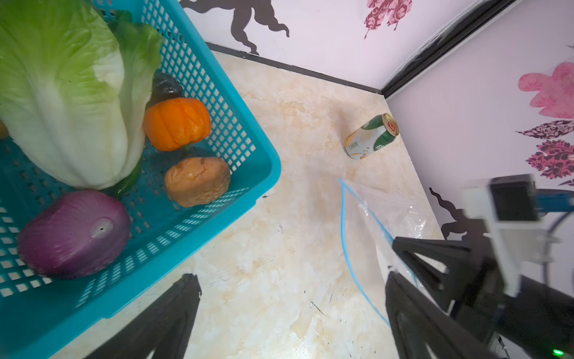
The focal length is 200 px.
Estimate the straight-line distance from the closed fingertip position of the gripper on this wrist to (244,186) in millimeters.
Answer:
176

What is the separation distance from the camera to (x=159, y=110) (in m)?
0.233

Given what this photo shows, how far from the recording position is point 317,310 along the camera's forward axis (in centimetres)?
32.6

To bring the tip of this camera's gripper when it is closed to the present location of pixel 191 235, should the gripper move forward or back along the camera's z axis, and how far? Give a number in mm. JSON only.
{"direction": "forward", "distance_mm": 85}

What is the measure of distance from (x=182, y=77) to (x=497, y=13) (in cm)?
80.0

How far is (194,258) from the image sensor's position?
26.4 centimetres

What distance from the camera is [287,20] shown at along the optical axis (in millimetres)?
447

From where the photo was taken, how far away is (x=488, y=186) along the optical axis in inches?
6.84

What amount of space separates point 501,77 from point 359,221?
21.65 inches

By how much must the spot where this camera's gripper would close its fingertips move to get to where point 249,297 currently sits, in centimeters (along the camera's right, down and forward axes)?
(-5.6, 11.5, 18.7)

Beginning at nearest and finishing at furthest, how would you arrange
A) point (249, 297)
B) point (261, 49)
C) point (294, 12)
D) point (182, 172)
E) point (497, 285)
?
point (497, 285)
point (182, 172)
point (249, 297)
point (294, 12)
point (261, 49)

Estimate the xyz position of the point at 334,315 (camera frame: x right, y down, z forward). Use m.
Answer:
(0.076, 0.228, 0.340)

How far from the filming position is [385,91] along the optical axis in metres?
0.789

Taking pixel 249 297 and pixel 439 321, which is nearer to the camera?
pixel 439 321

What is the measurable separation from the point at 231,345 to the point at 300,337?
0.339ft

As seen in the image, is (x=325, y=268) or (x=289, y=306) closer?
(x=289, y=306)

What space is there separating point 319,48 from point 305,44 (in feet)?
0.157

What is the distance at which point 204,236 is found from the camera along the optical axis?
184 millimetres

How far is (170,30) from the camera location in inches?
10.73

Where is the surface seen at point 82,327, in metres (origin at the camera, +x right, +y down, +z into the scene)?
(-0.135, 0.095, 0.131)

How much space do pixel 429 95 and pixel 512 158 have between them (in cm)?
28.3

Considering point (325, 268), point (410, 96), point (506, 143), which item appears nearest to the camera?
point (325, 268)

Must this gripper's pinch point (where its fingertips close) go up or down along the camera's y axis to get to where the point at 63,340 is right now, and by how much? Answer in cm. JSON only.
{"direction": "down", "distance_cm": 4.8}

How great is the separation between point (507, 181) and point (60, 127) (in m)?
0.384

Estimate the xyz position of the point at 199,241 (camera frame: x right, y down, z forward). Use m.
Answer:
(-0.082, 0.059, 0.181)

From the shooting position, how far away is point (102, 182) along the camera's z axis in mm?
204

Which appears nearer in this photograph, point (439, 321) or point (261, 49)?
point (439, 321)
